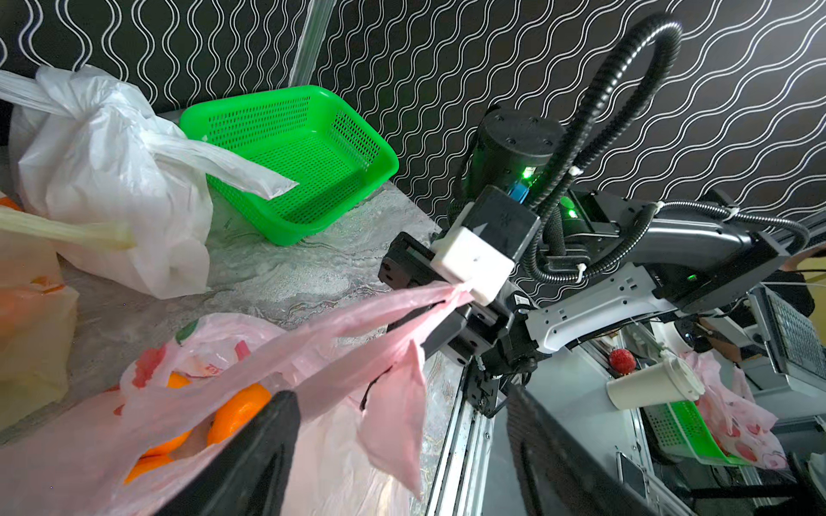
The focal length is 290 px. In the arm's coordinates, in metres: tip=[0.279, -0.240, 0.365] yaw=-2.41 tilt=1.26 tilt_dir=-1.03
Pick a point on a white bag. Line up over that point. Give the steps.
White bag: at (104, 164)
Going straight down, the gripper lands at: (246, 492)
Error right in the picture ≈ -0.218 m
Error up in the picture ≈ 0.204 m
Picture right, in the arm's axes = (cos(yaw), sin(yaw)) = (cos(-2.41), sin(-2.41)) = (-0.744, -0.668)
Picture up, in the arm's axes = (-sin(yaw), cos(yaw)) = (0.668, -0.744)
Move = error right × picture right + error up × picture up = -0.218 × (-0.744, -0.668) + 0.204 × (0.668, -0.744) = (0.298, -0.006) m
New position = tip + move = (0.279, -0.240) + (0.298, -0.006) = (0.577, -0.246) m
Distance to move = √(0.298² + (-0.006)²) = 0.298 m
Already lined up (within 0.02 m)? 0.298 ≥ 0.02, so no
